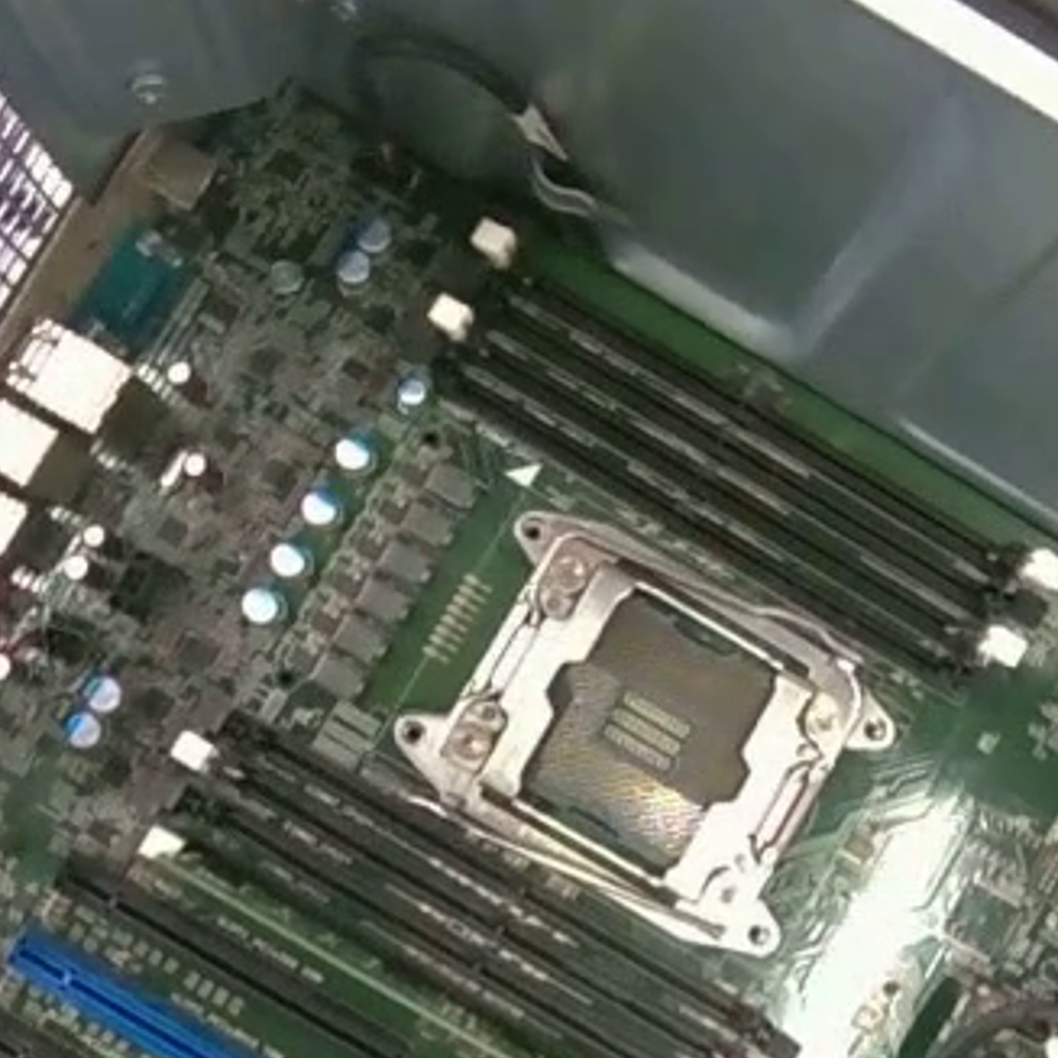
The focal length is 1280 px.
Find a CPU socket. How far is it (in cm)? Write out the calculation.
Pixel: (648, 732)
Endpoints: (494, 644), (806, 815)
Span in pixels = √((806 − 494)² + (815 − 644)²) = 356 px
Physical span ≈ 8.4 cm
Distance from the camera = focal length × physical span / span in pixels = 1280 × 8.4 / 356 = 30.2 cm
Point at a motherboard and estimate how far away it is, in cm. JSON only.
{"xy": [519, 726], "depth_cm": 29.6}
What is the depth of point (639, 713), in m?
0.30
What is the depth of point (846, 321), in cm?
27.1
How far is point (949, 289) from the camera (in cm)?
23.6
